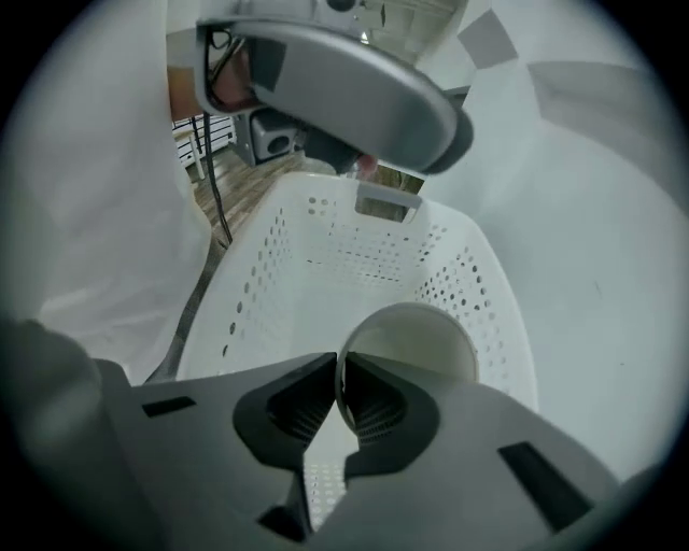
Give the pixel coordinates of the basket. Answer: (322, 258)
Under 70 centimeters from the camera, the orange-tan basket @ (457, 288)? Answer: Orange-tan basket not visible.
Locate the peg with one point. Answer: Not in view.
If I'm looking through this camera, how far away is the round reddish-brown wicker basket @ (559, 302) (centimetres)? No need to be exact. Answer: Not visible.
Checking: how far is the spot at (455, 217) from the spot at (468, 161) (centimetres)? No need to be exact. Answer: Approx. 64 centimeters.
